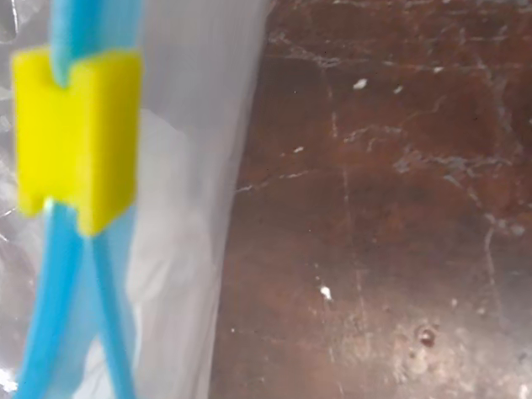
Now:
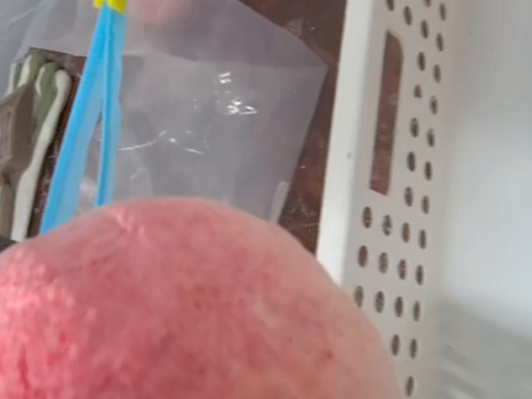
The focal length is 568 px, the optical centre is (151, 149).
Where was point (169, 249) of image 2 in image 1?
moved
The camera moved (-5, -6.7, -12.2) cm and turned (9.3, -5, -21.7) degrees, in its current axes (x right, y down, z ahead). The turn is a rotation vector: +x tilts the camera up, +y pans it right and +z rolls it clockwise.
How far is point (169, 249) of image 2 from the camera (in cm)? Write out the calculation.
Same point in image 1: it moved, so can't triangulate
Depth by eye ≈ 7.6 cm
